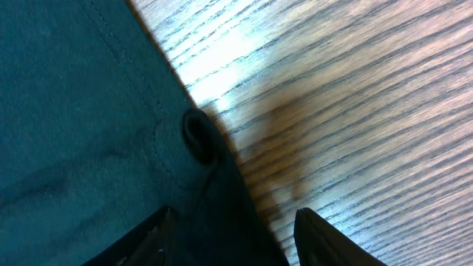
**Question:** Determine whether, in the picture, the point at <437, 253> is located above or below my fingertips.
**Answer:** below

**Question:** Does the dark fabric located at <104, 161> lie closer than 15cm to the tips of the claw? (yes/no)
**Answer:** yes

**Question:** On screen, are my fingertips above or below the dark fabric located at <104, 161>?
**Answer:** below

